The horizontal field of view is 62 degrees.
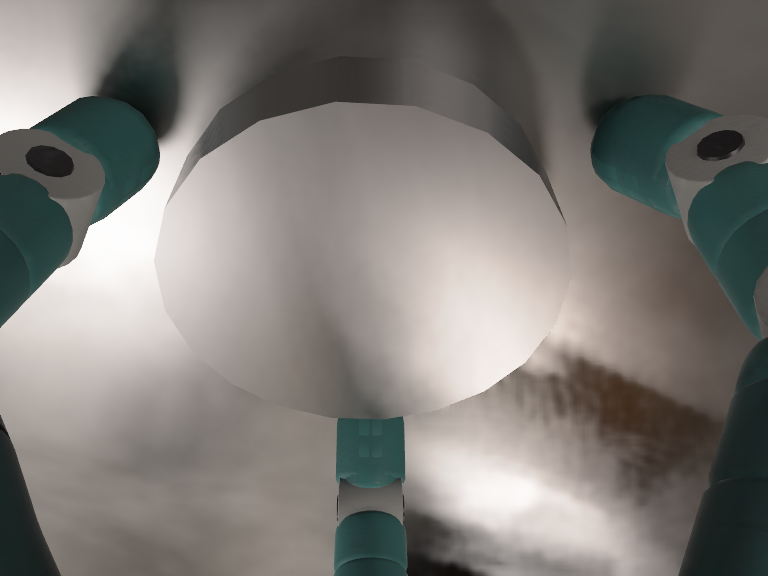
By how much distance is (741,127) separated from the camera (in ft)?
0.273

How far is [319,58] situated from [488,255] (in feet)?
0.134

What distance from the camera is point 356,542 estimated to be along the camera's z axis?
0.418 feet

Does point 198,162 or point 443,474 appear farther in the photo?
point 443,474

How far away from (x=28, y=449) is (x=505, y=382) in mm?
123

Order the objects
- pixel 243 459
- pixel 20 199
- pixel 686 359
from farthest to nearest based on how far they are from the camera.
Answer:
pixel 243 459
pixel 686 359
pixel 20 199

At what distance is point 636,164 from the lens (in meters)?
0.093

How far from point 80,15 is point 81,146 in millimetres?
23

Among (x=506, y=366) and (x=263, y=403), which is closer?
(x=506, y=366)

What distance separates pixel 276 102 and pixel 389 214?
23 mm

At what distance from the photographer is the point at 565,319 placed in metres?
0.137

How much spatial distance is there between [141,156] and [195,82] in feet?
0.050

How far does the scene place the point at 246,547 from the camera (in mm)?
200

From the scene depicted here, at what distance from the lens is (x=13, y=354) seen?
14.1 cm

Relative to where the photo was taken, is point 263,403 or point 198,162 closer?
point 198,162

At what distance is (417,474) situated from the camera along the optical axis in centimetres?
17.5

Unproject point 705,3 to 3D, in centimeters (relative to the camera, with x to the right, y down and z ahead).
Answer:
(4.7, -4.2, 9.4)

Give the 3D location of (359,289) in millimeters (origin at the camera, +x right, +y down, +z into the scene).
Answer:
(-4, 0, 109)

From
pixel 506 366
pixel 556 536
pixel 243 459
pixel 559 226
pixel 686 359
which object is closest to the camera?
pixel 559 226

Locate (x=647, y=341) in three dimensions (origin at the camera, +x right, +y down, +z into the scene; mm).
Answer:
(58, 12, 141)

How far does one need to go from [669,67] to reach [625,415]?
90mm

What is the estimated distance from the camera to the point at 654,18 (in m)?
0.095

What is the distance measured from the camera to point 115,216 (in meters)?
0.118
